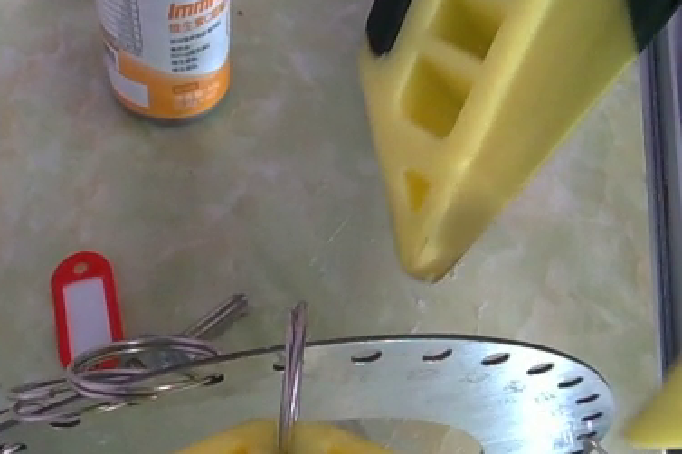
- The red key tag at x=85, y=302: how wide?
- 2.1 centimetres
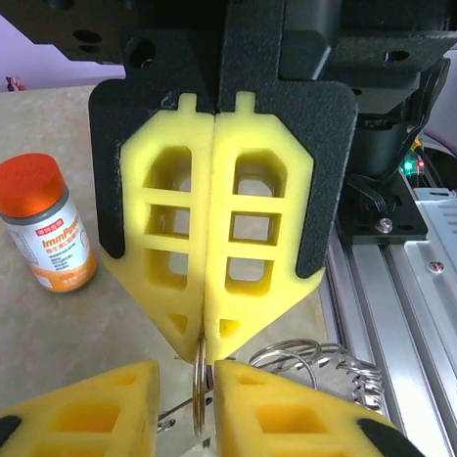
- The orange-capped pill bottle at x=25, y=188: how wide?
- 4.9 centimetres
